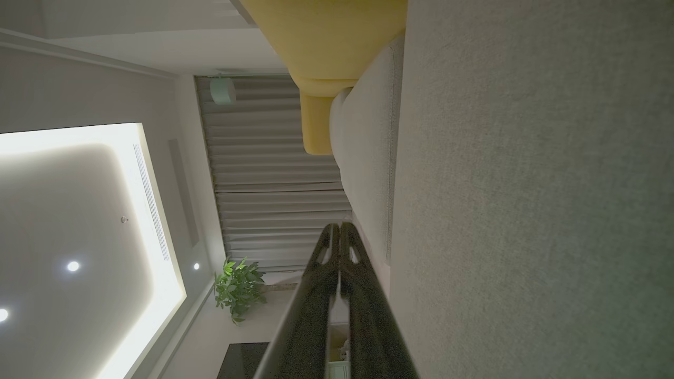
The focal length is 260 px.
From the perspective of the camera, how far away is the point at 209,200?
12.296ft

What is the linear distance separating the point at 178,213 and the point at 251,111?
165.4 cm

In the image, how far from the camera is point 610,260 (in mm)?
99

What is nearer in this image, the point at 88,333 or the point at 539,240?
the point at 539,240

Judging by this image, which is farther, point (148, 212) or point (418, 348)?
point (148, 212)

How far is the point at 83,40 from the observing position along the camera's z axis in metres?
1.565

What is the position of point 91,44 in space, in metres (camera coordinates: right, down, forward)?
(-1.683, -1.138, 1.672)

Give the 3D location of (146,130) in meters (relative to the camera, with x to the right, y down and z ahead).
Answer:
(-2.061, -0.864, 2.749)

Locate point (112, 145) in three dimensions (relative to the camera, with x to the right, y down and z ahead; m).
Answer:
(-2.199, -0.643, 2.465)

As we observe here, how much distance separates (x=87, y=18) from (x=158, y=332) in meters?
2.777

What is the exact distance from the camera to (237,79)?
327.8 cm

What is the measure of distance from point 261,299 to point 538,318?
3838 mm

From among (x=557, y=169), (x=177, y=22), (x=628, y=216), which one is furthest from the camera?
(x=177, y=22)

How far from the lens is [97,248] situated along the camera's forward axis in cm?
228.2

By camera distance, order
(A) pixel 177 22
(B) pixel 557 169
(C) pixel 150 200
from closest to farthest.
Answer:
1. (B) pixel 557 169
2. (A) pixel 177 22
3. (C) pixel 150 200

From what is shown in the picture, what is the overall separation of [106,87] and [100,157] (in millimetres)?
636

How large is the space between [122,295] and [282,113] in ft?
8.906

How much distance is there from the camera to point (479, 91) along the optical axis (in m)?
0.171

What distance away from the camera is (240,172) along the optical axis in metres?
3.691

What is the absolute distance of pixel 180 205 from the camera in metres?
3.413

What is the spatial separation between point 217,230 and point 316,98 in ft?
8.302

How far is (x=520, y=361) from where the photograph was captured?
0.144 metres

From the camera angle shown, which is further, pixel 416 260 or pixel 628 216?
pixel 416 260
